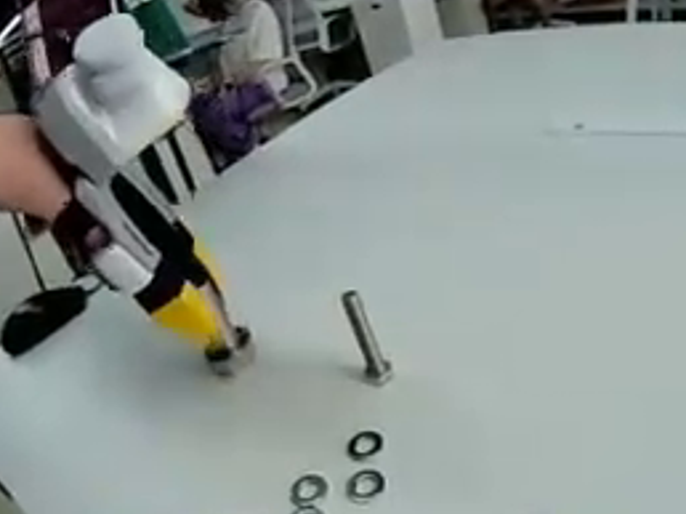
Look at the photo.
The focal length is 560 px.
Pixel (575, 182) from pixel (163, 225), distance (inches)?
13.3
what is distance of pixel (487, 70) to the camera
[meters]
0.872
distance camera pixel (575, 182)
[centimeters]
45.7
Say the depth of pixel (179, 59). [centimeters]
194.2
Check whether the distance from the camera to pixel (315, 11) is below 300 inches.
yes
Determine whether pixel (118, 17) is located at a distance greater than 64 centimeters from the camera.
no
